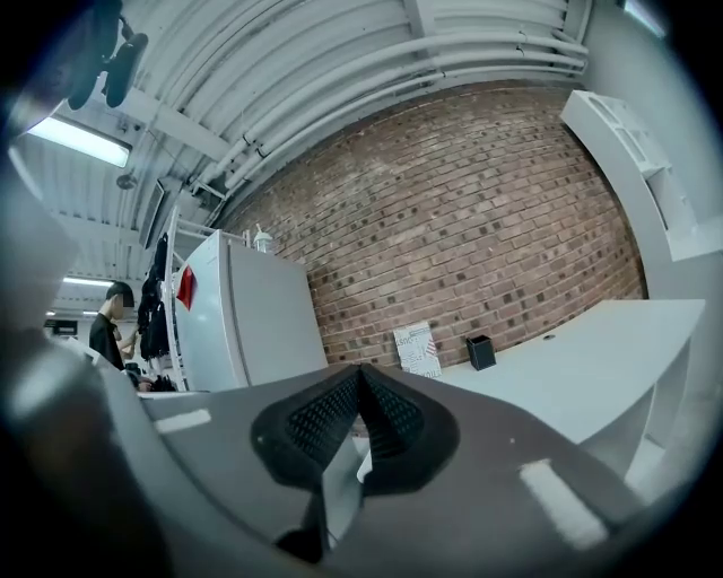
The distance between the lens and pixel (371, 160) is 985 mm.
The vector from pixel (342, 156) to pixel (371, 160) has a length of 248 mm.
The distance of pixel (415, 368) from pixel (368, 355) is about 273 mm.
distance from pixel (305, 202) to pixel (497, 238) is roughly 1238 mm
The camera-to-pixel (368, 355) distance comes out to 895 mm.
